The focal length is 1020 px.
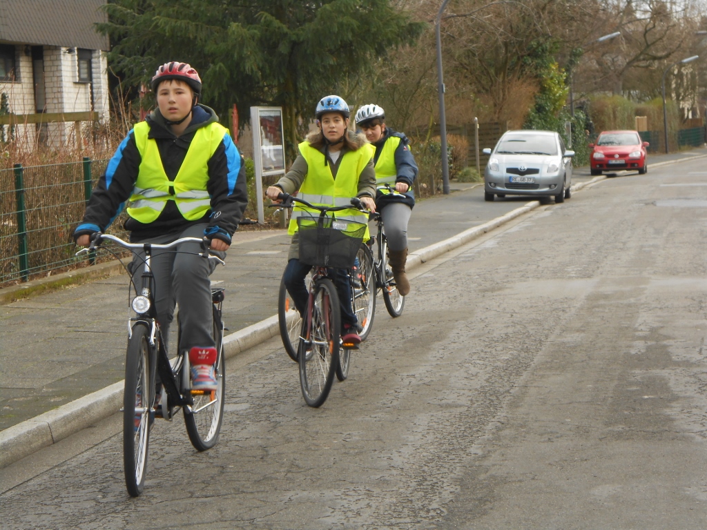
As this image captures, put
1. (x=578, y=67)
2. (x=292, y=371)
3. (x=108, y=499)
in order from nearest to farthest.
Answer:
(x=108, y=499)
(x=292, y=371)
(x=578, y=67)

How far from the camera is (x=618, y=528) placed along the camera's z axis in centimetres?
395

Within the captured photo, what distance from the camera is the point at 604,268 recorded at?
40.0 ft

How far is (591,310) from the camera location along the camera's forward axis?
30.4ft

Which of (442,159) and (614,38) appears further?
(614,38)

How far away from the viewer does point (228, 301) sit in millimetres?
9930

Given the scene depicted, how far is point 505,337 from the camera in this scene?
8133 millimetres

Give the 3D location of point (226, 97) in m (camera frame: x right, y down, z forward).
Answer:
(-2.10, -2.77, 16.97)

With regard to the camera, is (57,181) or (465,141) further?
(465,141)

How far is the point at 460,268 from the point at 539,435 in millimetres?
7622

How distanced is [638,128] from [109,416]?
56.7 m

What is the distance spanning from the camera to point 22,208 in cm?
1059

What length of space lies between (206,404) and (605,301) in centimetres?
551

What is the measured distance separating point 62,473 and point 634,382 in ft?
11.5

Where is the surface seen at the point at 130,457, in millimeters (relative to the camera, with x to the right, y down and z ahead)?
(-958, 825, 4395)

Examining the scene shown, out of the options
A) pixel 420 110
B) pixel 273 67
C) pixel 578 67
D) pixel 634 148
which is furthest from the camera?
pixel 578 67

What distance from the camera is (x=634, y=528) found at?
12.9 ft

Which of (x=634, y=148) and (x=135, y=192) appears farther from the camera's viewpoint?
(x=634, y=148)

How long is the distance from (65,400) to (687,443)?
11.5 ft

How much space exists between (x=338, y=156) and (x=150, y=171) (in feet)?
6.55

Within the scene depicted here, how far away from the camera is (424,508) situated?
4.25 m

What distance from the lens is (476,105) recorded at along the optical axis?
36469mm

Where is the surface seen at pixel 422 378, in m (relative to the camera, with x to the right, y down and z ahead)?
(0.46, 0.75, 6.79)
